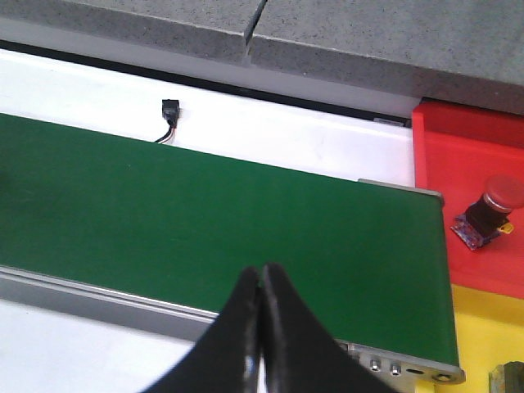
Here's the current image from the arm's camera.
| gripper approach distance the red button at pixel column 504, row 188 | 248 millimeters |
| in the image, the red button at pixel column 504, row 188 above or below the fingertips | above |
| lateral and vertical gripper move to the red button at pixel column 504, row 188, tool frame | 217 millimeters to the right and 60 millimeters down |
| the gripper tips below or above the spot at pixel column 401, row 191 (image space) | below |
